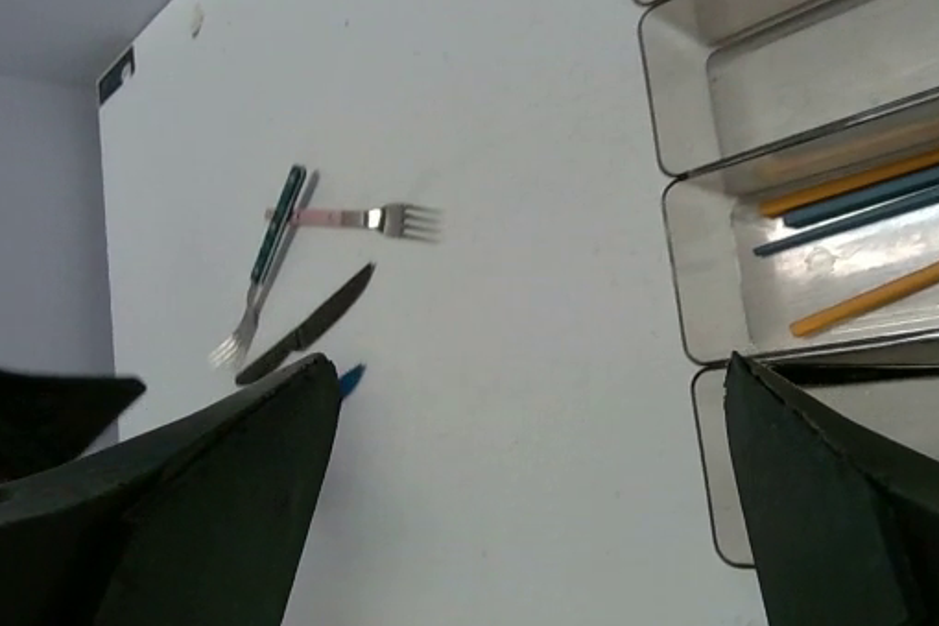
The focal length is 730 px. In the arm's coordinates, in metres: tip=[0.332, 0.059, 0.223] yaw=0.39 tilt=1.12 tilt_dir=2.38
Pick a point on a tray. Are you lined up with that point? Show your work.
Tray: pixel (738, 91)
Going straight down, the gripper lands at: (857, 356)
Error right in the image ≈ -0.052 m
Error up in the image ≈ 0.128 m
Image right, in the arm's axes = (cos(yaw), sin(yaw)) = (cos(0.39), sin(0.39)) = (0.925, 0.380)
Image up, in the arm's axes = (-sin(yaw), cos(yaw)) = (-0.380, 0.925)
Move = error right × image right + error up × image up = -0.052 × (0.925, 0.380) + 0.128 × (-0.380, 0.925) = (-0.097, 0.099) m
Goal = tip + move = (0.332, 0.059) + (-0.097, 0.099) = (0.235, 0.158) m
Length of the move = √((-0.097)² + 0.099²) = 0.139 m
Lined up (within 0.02 m)? 0.139 ≥ 0.02, so no
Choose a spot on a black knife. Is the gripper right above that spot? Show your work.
Black knife: pixel (332, 309)
Going straight down, the gripper lands at: (857, 356)
Error right in the image ≈ -0.391 m
Error up in the image ≈ 0.030 m
Image right, in the arm's axes = (cos(yaw), sin(yaw)) = (cos(0.39), sin(0.39)) = (0.925, 0.380)
Image up, in the arm's axes = (-sin(yaw), cos(yaw)) = (-0.380, 0.925)
Move = error right × image right + error up × image up = -0.391 × (0.925, 0.380) + 0.030 × (-0.380, 0.925) = (-0.373, -0.121) m
Goal = tip + move = (0.332, 0.059) + (-0.373, -0.121) = (-0.041, -0.062) m
Length of the move = √((-0.373)² + (-0.121)²) = 0.392 m
Lined up (within 0.02 m)? 0.392 ≥ 0.02, so no
